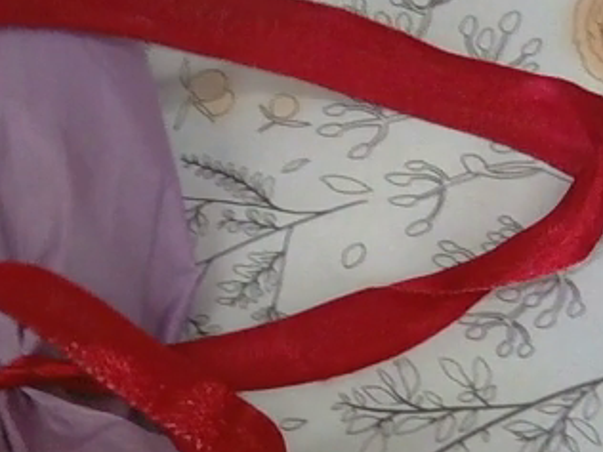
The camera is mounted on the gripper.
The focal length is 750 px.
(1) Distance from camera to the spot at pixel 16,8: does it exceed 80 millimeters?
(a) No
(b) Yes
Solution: (b) Yes
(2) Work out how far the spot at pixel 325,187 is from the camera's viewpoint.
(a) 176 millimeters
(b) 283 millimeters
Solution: (a) 176 millimeters
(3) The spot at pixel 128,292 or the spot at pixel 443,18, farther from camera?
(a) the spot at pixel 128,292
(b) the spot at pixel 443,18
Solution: (b) the spot at pixel 443,18
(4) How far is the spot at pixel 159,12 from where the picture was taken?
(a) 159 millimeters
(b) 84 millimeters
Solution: (a) 159 millimeters
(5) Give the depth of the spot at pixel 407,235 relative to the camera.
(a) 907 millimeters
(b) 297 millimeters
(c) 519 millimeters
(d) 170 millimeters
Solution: (d) 170 millimeters
